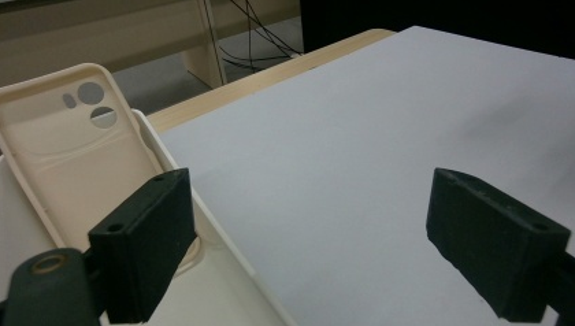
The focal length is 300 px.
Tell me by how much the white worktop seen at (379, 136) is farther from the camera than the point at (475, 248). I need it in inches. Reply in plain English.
How much farther the white worktop seen at (379, 136) is than the point at (475, 248) from the camera: 10.6 inches.
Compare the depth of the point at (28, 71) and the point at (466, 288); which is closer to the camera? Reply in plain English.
When the point at (28, 71) and the point at (466, 288) are compared by distance to the camera, the closer is the point at (466, 288).
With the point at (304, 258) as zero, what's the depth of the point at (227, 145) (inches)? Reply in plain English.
Along the depth axis, the point at (227, 145) lies beyond the point at (304, 258) by 4.7 inches.
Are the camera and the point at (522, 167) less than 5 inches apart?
Nope
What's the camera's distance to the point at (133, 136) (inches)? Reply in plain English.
The scene depth at the point at (133, 136) is 9.2 inches.
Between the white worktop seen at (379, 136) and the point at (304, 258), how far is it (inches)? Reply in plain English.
The Euclidean distance from the point at (304, 258) to the white worktop seen at (379, 136) measures 7.1 inches.
